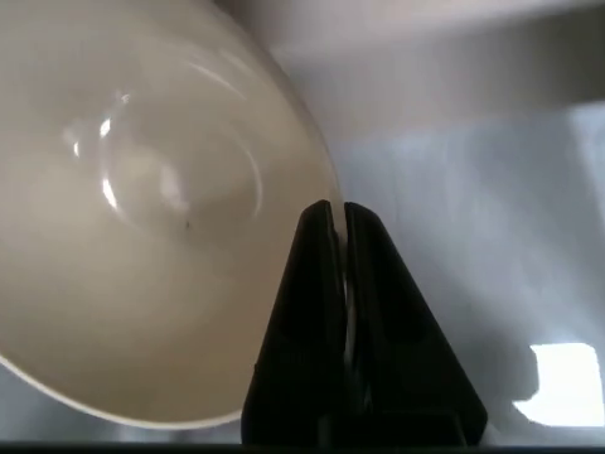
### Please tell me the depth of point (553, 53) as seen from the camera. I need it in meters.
0.516

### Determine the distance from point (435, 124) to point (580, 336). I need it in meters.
0.361

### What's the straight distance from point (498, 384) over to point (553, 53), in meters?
0.463

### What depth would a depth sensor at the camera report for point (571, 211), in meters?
0.571

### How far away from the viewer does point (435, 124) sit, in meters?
0.588

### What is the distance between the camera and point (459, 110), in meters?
0.569

